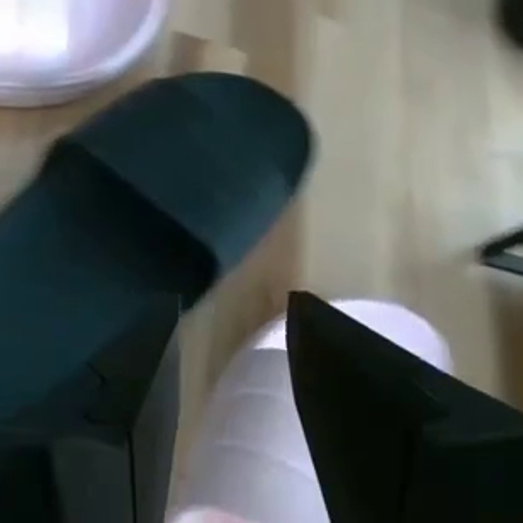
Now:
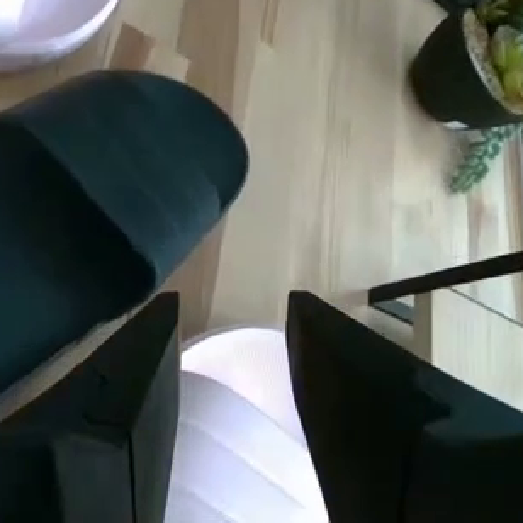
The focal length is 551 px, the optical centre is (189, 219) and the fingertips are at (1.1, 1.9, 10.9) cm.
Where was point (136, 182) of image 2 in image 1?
[192, 178]
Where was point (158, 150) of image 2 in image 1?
[213, 144]
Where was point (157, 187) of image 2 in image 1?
[216, 181]
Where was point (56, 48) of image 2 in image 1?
[110, 69]
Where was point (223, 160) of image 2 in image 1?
[287, 144]
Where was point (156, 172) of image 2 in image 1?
[212, 166]
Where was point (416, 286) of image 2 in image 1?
out of view
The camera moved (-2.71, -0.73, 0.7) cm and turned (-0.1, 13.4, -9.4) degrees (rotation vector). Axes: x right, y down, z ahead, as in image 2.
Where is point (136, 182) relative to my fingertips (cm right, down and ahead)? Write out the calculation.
Same point in image 1: (192, 178)
Lens distortion: small
With the camera's turn undone = (192, 178) rotated by (0.1, -13.4, 9.4) degrees = (69, 166)
Parallax in x = 69 − 136 = -67 px
Pixels from centre = 69 − 189 = -120 px
Depth = (focal length × move right − pixels from centre × move ahead) ÷ parallax = (551 × (-2.71) − (-120) × 0.7) ÷ (-67) = (-1493.21 − (-84)) ÷ (-67) = -1409.21 ÷ (-67) = 21.0 cm
Right of the camera = (x − centre x) × depth ÷ focal length = (136 − 189) × 21.0 ÷ 551 = -2.0 cm
Down from the camera = (y − centre y) × depth ÷ focal length = (182 − 219) × 21.0 ÷ 551 = -1.4 cm
From the fingertips = (right, down, depth) − fingertips = (-2.0, -1.4, 21.0) − (1.1, 1.9, 10.9) = (-3.1, -3.3, 10.1) cm
Between the fingers? no
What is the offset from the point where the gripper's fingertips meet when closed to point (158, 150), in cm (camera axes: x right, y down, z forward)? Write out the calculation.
Same point in image 1: (213, 144)
Lens distortion: small
With the camera's turn undone = (213, 144) rotated by (0.1, -13.4, 9.4) degrees = (96, 136)
Parallax in x = 96 − 158 = -62 px
Pixels from centre = 96 − 189 = -93 px
Depth = (focal length × move right − pixels from centre × move ahead) ÷ parallax = (551 × (-2.71) − (-93) × 0.7) ÷ (-62) = (-1493.21 − (-65.1)) ÷ (-62) = -1428.11 ÷ (-62) = 23.0 cm
Right of the camera = (x − centre x) × depth ÷ focal length = (158 − 189) × 23.0 ÷ 551 = -1.3 cm
Down from the camera = (y − centre y) × depth ÷ focal length = (150 − 219) × 23.0 ÷ 551 = -2.9 cm
From the fingertips = (right, down, depth) − fingertips = (-1.3, -2.9, 23.0) − (1.1, 1.9, 10.9) = (-2.4, -4.8, 12.1) cm
Between the fingers? no
